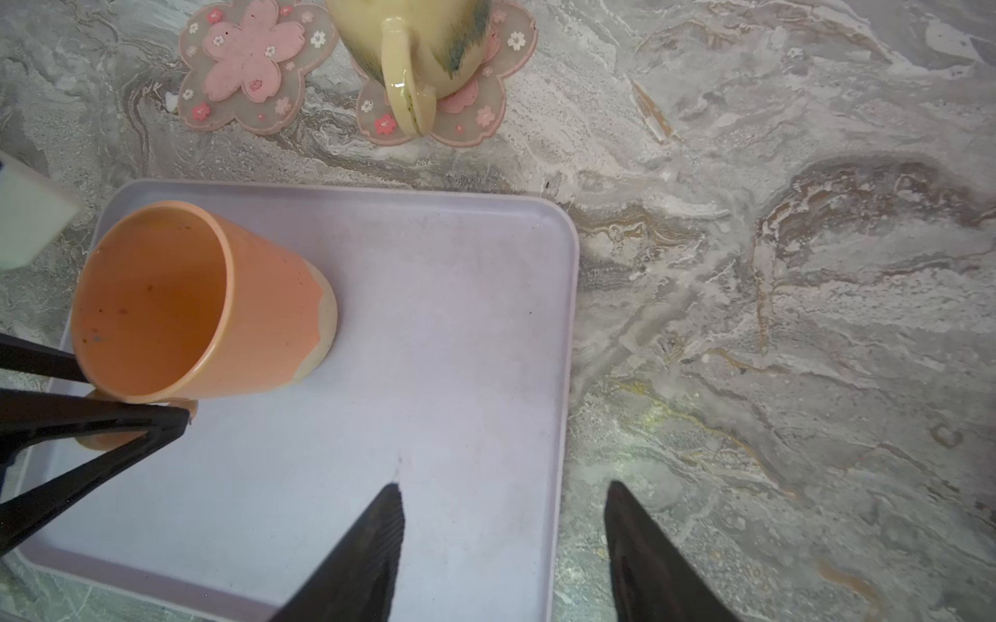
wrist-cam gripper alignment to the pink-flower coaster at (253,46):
left 21 centimeters, up 14 centimeters
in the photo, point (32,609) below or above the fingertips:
below
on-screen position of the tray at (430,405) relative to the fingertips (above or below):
above
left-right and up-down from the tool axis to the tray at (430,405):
left 4 centimeters, down 7 centimeters
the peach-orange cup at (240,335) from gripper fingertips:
15 centimeters
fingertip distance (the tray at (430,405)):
14 centimeters
